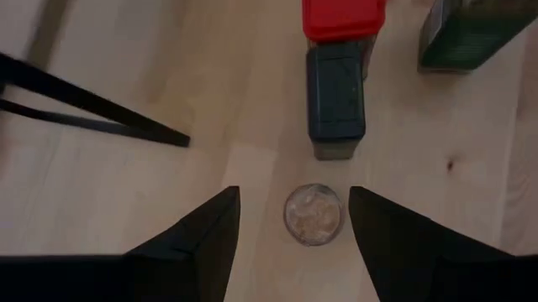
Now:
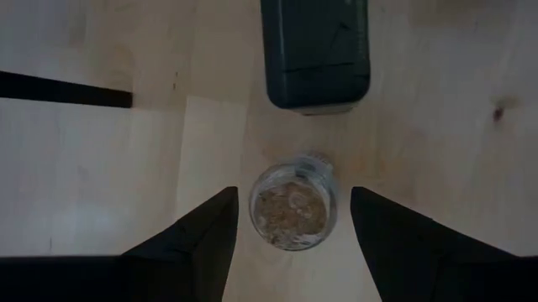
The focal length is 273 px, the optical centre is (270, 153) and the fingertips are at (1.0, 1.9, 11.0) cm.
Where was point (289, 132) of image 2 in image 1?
[306, 173]
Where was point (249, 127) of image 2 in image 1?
[277, 169]
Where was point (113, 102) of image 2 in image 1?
[178, 142]
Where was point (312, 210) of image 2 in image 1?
[329, 211]
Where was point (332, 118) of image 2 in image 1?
[338, 165]
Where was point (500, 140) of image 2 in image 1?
[453, 185]
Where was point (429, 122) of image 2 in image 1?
[405, 170]
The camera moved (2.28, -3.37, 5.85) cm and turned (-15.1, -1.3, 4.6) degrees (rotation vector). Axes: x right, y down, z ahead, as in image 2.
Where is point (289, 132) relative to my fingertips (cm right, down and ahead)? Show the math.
Match in image 1: (306, 173)
Lens distortion: small
Without the rotation = (306, 173) rotated by (15.1, 1.3, -4.6) degrees = (312, 97)
Disparity in y = 97 - 132 = -35 px
Pixels from centre = 97 - 153 = -56 px
Depth = (focal length * move down - pixels from centre * move ahead) / disparity = (273 * (-3.37) - (-56) * 5.85) / (-35) = (-920.01 - (-327.6)) / (-35) = -592.41 / (-35) = 16.9 cm
Right of the camera = (x - centre x) * depth / focal length = (289 - 270) * 16.9 / 273 = 1.2 cm
Down from the camera = (y - centre y) * depth / focal length = (132 - 153) * 16.9 / 273 = -1.3 cm
From the fingertips = (right, down, depth) - fingertips = (1.2, -1.3, 16.9) - (1.0, 1.9, 11.0) = (0.2, -3.2, 5.9) cm
Would closing now pinch that exact spot? no
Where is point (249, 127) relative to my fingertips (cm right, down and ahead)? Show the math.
Match in image 1: (277, 169)
Lens distortion: small
Without the rotation = (277, 169) rotated by (15.1, 1.3, -4.6) degrees = (282, 95)
Disparity in x = 282 - 249 = 33 px
Pixels from centre = 282 - 270 = 12 px
Depth = (focal length * move right - pixels from centre * move ahead) / disparity = (273 * 2.28 - 12 * 5.85) / 33 = (622.44 - 70.2) / 33 = 552.24 / 33 = 16.7 cm
Right of the camera = (x - centre x) * depth / focal length = (249 - 270) * 16.7 / 273 = -1.3 cm
Down from the camera = (y - centre y) * depth / focal length = (127 - 153) * 16.7 / 273 = -1.6 cm
From the fingertips = (right, down, depth) - fingertips = (-1.3, -1.6, 16.7) - (1.0, 1.9, 11.0) = (-2.3, -3.5, 5.7) cm
Would closing now pinch that exact spot? no
